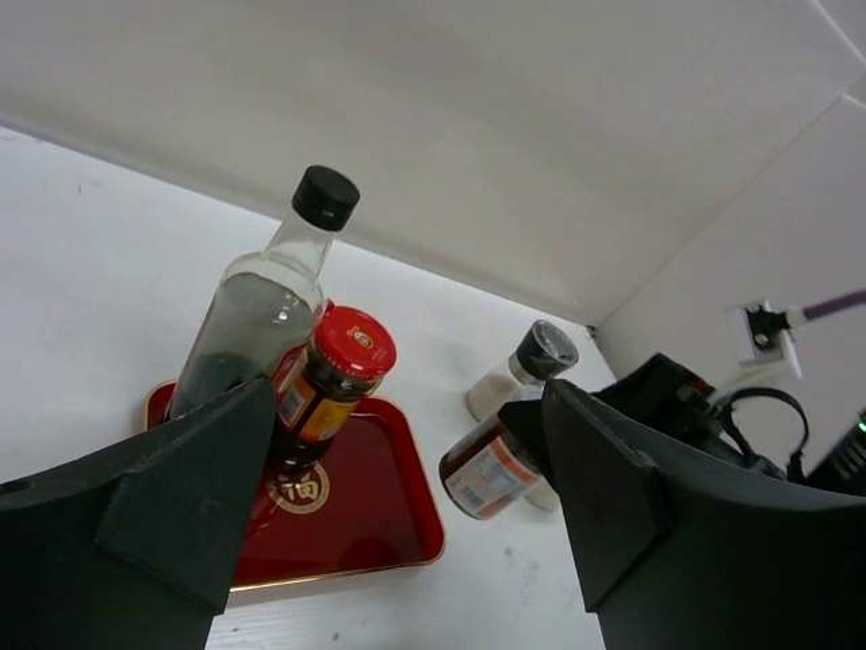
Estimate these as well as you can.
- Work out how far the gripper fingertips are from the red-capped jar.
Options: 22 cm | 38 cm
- 22 cm
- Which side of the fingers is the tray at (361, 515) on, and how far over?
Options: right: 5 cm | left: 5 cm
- left: 5 cm
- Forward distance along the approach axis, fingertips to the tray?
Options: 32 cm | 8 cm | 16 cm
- 8 cm
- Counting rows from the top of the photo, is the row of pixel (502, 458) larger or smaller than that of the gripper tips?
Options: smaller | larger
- larger
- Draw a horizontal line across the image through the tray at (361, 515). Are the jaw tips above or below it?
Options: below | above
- above
